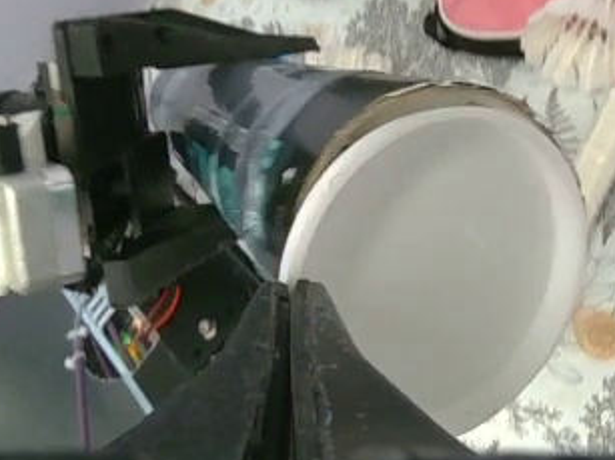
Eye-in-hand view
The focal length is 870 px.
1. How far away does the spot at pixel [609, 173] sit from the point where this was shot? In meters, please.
0.512
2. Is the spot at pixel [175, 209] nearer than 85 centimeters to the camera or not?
yes
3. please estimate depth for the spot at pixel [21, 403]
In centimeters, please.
73.6
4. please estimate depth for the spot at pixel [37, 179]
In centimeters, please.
28.8
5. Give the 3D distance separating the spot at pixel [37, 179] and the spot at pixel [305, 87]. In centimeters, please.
10.4
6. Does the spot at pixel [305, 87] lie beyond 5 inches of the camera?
yes
